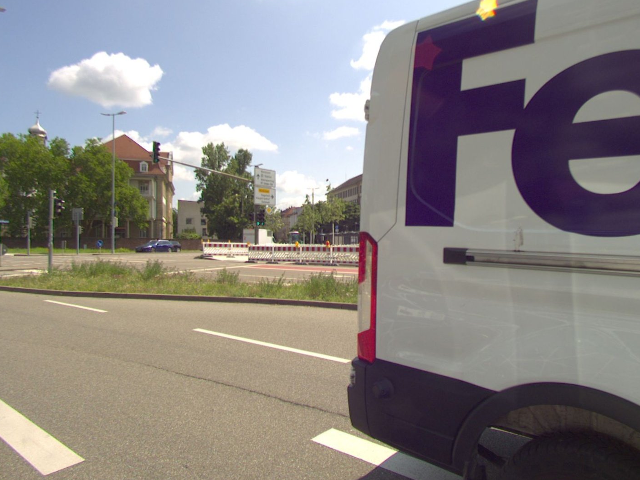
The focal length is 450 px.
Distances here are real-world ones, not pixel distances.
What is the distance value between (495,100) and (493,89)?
48 millimetres

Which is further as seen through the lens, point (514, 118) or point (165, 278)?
point (165, 278)

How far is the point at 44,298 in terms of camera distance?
11.3m

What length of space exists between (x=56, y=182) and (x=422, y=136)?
8425cm

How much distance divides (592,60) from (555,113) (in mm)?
206

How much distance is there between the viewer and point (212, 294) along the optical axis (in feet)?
35.5

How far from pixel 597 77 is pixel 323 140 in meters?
1.21

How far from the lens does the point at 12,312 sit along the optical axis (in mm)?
9176

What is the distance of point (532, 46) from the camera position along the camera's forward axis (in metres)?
1.73

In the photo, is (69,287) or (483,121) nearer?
(483,121)

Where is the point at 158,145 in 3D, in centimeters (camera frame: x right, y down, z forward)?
(-835, -475, 2355)

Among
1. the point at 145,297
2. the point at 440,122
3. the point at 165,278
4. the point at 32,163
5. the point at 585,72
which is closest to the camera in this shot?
the point at 585,72

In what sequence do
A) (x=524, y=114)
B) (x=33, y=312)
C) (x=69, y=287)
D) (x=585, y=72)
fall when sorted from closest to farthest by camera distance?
(x=585, y=72)
(x=524, y=114)
(x=33, y=312)
(x=69, y=287)

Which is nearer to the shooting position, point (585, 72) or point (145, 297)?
point (585, 72)

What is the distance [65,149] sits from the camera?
7751cm

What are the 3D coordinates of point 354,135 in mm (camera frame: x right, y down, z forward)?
(173, -516, 2288)

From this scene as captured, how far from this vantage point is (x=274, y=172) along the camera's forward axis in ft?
102

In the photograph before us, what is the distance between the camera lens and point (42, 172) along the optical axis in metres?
74.2

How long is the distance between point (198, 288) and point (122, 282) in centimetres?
303

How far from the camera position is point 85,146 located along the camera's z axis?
7764 centimetres

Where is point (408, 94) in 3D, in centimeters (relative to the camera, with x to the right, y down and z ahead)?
(41, -65, 206)

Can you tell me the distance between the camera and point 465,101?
6.14 feet

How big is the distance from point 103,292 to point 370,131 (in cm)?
1106
